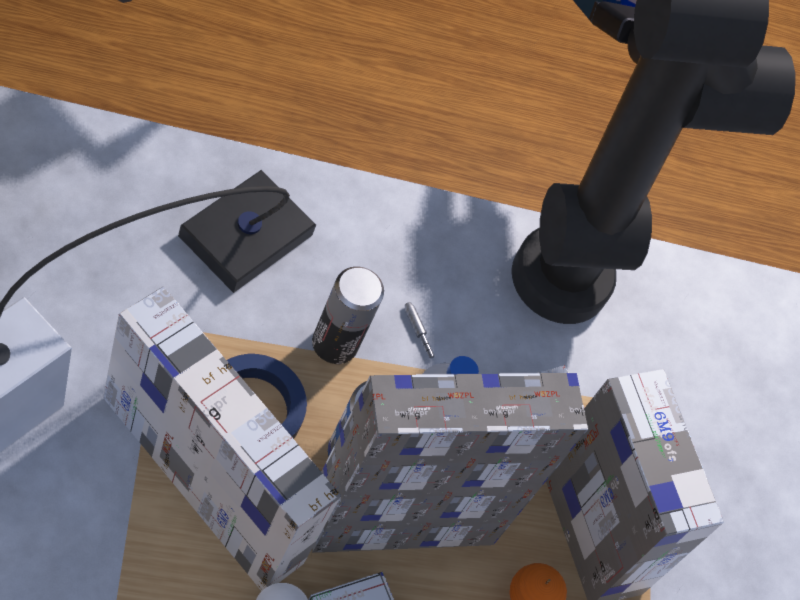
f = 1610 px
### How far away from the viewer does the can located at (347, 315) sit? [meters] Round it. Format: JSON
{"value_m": 1.7}

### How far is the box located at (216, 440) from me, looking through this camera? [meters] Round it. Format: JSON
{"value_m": 1.5}

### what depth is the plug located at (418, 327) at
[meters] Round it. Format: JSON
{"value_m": 1.8}

